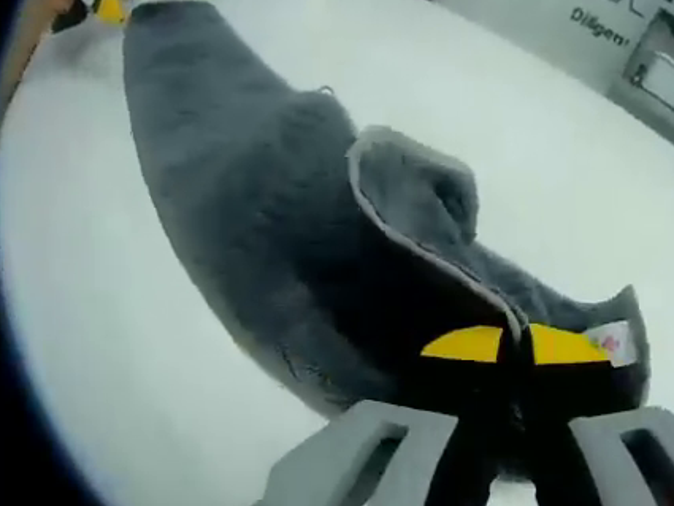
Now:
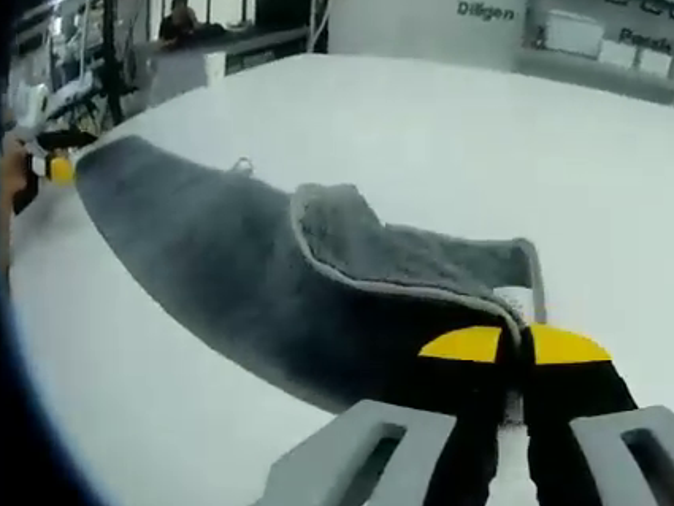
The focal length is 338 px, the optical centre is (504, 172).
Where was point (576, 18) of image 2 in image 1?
out of view
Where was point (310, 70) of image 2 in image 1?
[414, 12]
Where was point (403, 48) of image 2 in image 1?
[505, 28]
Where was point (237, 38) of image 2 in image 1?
out of view
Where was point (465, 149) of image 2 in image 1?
[567, 175]
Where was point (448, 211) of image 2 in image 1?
[542, 248]
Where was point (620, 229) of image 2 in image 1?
out of view
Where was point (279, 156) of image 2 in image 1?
[364, 96]
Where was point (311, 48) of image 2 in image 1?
out of view
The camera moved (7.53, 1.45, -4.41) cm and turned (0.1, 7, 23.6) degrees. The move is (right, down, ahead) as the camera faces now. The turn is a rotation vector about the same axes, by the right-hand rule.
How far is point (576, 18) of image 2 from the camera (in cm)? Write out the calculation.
Same point in image 1: out of view, so can't triangulate
Depth ≈ 202.7 cm
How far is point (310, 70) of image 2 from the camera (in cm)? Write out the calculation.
Same point in image 1: (414, 12)
Lens distortion: too large to triangulate
Depth ≈ 79.9 cm
